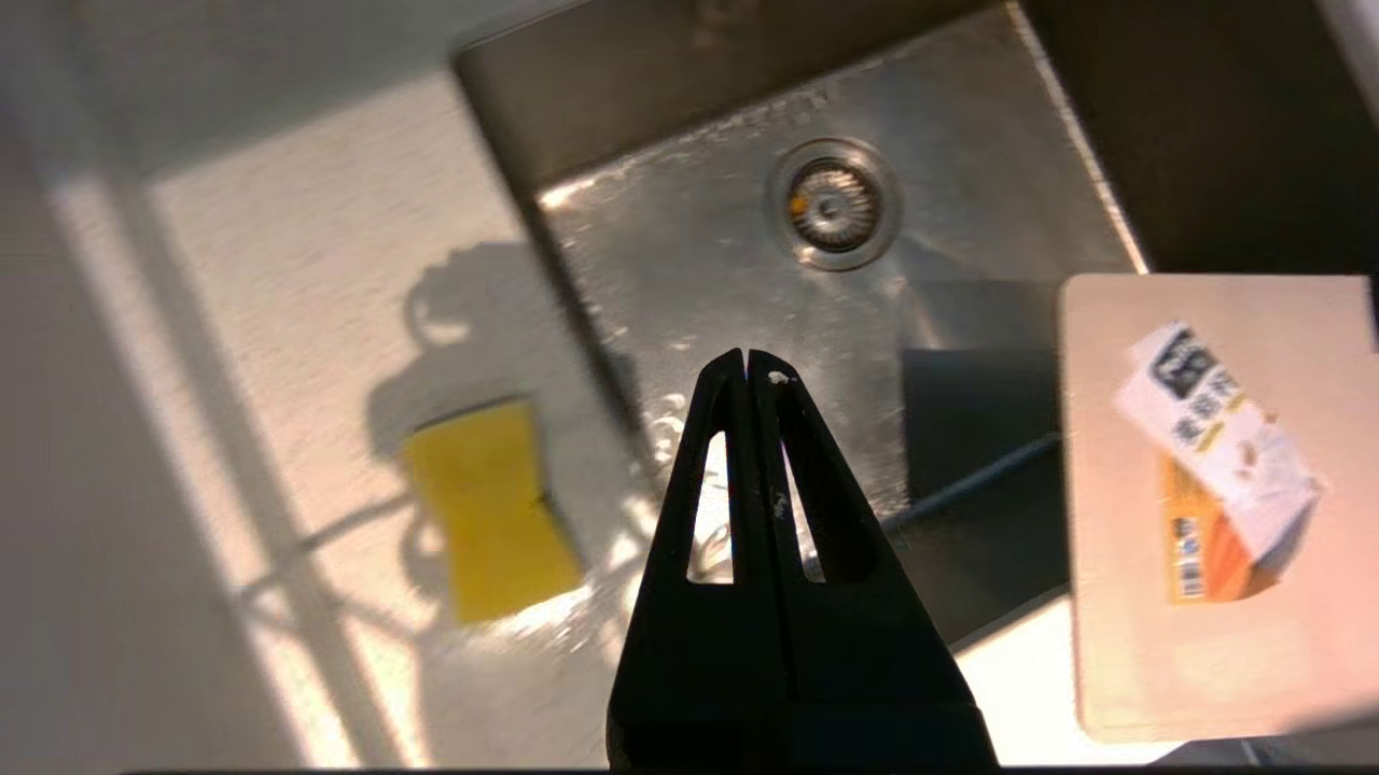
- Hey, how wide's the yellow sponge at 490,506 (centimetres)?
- 5.1 centimetres.
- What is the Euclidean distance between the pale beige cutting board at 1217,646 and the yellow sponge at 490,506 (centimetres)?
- 38.1 centimetres.
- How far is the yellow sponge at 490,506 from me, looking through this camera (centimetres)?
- 32.2 centimetres.
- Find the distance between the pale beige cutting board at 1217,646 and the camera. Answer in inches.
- 14.4 inches.
